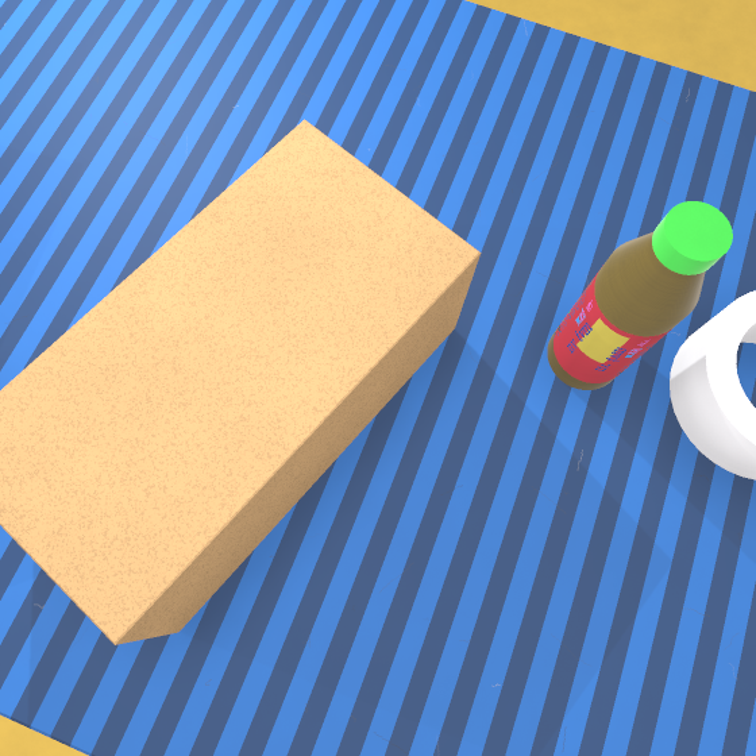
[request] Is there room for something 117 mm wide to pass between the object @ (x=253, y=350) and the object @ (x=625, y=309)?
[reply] no
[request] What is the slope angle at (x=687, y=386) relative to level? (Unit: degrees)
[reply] 90
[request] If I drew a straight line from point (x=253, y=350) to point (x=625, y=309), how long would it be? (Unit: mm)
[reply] 185
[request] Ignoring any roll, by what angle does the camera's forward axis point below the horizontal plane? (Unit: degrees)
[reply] 72
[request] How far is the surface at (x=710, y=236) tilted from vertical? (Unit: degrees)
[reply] 90
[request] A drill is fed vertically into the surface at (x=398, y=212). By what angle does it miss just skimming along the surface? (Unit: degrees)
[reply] 90
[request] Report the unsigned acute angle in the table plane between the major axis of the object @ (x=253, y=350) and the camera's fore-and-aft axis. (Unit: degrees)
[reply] 37
